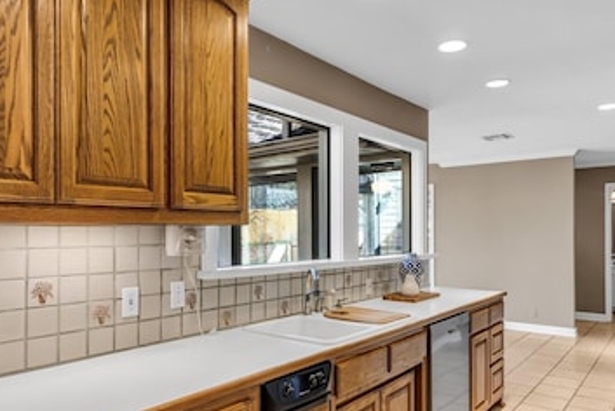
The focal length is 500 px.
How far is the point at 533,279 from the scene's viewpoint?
6432mm

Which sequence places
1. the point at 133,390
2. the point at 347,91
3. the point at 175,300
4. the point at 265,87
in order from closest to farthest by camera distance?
1. the point at 133,390
2. the point at 175,300
3. the point at 265,87
4. the point at 347,91

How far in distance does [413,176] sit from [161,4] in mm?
2760

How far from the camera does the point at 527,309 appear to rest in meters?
6.47

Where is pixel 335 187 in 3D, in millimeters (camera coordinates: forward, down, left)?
(3241, -108, -184)

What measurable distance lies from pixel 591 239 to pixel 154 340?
7.13 metres

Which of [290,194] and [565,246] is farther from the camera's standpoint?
[565,246]

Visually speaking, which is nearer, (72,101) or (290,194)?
(72,101)

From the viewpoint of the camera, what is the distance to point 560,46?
2871mm

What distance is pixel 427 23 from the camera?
8.53ft

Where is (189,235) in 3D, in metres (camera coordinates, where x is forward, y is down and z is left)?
(2.18, 0.14, 0.51)

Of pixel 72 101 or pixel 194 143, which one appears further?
pixel 194 143

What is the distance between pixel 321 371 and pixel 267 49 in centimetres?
173

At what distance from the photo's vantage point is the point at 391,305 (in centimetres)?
314

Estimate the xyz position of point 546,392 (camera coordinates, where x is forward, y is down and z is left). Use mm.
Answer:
(4044, 1582, -2013)

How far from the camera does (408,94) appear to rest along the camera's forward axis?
3862 mm

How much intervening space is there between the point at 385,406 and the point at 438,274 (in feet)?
17.5

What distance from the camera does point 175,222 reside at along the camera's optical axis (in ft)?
5.98

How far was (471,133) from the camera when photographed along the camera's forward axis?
5.33 meters

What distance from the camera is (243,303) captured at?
2449 millimetres

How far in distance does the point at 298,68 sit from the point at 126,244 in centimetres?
150

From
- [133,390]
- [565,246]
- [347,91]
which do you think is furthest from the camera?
[565,246]

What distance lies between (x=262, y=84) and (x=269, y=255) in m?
0.93
